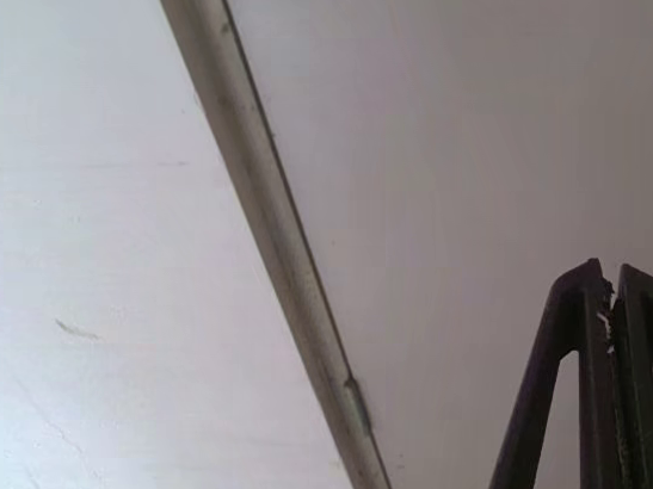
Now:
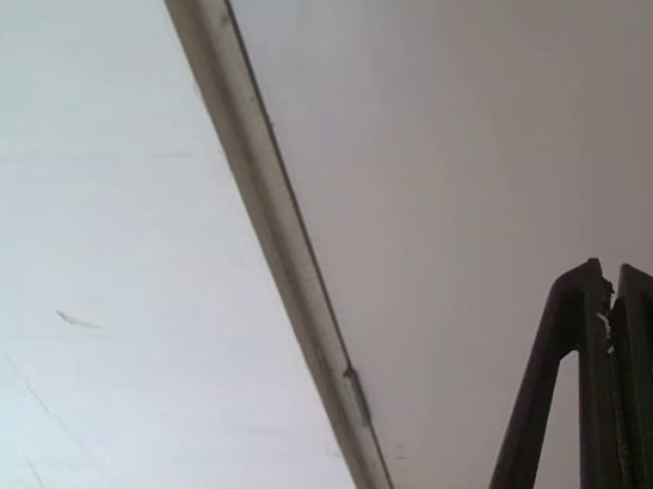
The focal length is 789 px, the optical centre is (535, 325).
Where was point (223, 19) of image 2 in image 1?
[224, 29]
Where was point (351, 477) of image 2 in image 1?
[352, 486]
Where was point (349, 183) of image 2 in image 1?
[350, 193]
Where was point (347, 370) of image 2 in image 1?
[348, 380]
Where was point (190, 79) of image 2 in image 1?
[190, 89]
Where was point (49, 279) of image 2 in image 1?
[48, 289]
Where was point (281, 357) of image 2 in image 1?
[281, 367]
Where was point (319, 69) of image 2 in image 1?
[320, 79]
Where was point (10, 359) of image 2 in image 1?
[8, 368]
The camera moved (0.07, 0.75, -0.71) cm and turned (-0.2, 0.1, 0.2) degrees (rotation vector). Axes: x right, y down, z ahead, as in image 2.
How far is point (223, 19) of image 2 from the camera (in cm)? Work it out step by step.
Match in image 1: (224, 29)
Lens distortion: small
Without the rotation = (224, 29) rotated by (0.2, -0.1, -0.2) degrees = (221, 27)
Disparity in y = 27 - 19 = 8 px, too small to triangulate
Estimated depth: about 59.9 cm
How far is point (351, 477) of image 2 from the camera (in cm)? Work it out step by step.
Match in image 1: (352, 486)
Lens distortion: small
Without the rotation = (352, 486) rotated by (0.2, -0.1, -0.2) degrees = (351, 484)
Disparity in y = 484 - 477 = 7 px, too small to triangulate
Estimated depth: about 102.2 cm
